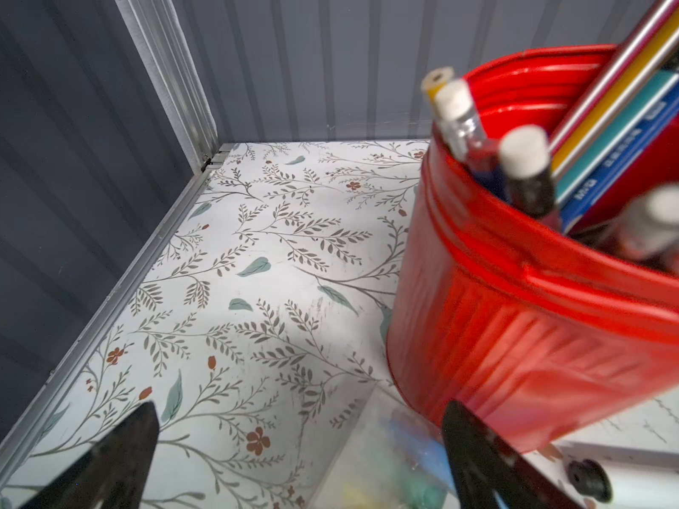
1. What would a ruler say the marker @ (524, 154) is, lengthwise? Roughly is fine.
Around 19 mm
